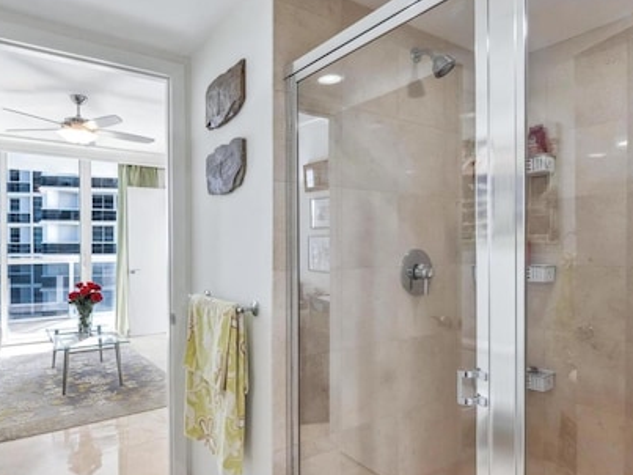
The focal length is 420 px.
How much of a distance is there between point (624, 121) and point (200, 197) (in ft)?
5.34

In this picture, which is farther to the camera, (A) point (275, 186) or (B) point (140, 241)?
(B) point (140, 241)

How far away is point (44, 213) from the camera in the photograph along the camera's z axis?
5109 mm

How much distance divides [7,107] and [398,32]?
145 inches

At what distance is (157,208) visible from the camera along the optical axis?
562cm

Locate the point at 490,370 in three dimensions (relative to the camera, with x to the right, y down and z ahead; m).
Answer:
(0.40, 0.31, 1.02)

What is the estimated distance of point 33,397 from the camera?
3.27m

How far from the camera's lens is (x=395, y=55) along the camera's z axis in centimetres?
141

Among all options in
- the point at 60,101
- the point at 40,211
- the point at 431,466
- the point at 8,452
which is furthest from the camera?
the point at 40,211

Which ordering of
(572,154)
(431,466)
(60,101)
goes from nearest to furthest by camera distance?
(572,154) < (431,466) < (60,101)

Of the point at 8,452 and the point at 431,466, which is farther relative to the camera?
the point at 8,452

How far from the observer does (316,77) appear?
1.54 m

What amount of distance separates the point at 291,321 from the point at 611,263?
3.32 ft

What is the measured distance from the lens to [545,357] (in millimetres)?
1090

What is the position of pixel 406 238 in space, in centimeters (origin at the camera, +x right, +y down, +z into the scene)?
(31, 0, 152)

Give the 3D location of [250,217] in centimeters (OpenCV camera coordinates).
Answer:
(-27, -8, 166)

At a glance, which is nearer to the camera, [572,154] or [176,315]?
[572,154]

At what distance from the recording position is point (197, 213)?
2.07m

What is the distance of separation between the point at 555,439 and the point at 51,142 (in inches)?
211

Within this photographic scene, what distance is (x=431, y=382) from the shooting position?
1.40m

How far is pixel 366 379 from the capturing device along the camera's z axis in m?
1.61

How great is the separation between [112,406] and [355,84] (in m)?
3.09

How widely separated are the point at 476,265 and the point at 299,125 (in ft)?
2.79
